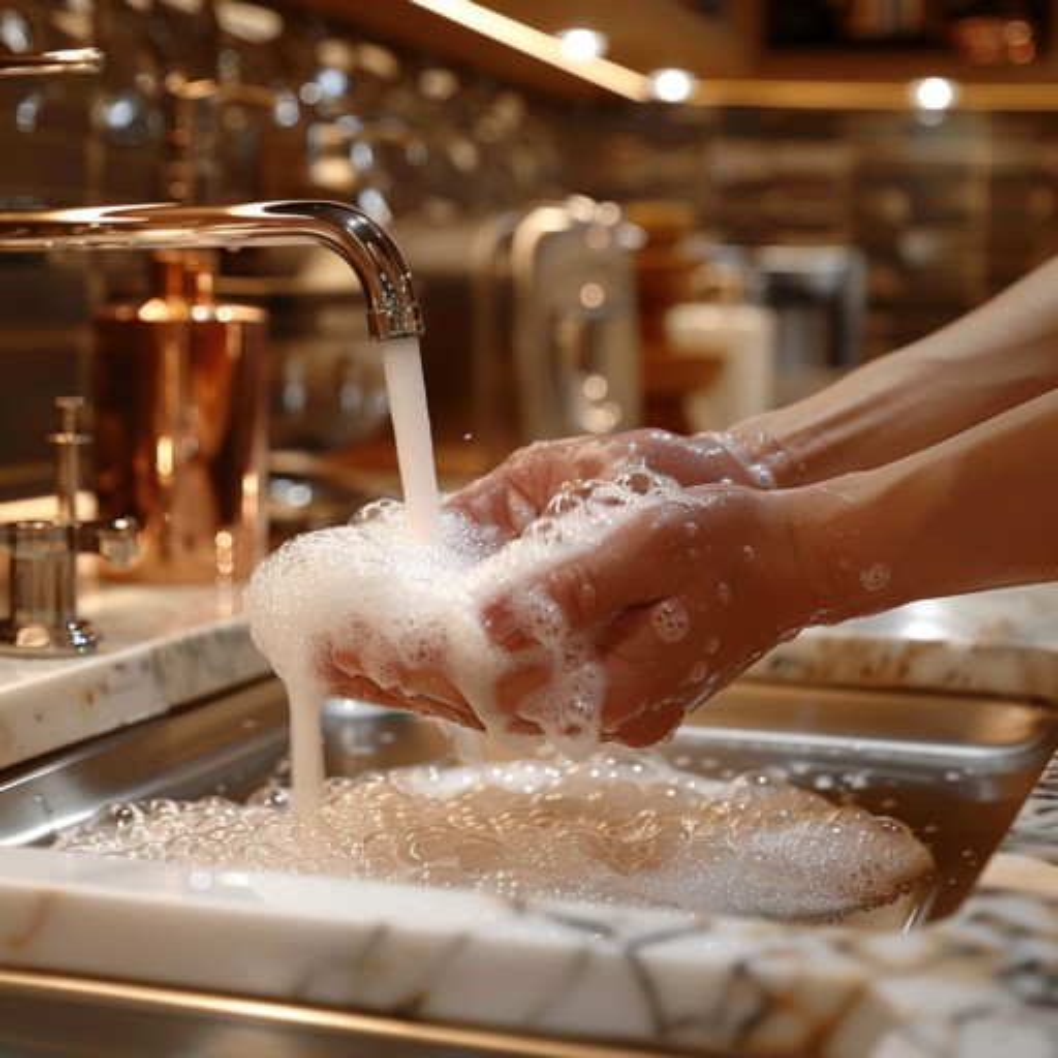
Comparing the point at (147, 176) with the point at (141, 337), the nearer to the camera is the point at (141, 337).
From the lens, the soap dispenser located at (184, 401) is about 94.9 cm away.
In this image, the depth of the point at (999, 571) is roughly 67.0 cm.
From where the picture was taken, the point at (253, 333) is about 97.0 cm away.
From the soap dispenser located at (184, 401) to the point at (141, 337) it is 3.4 cm.
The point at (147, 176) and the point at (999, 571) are 59.2 cm apart.
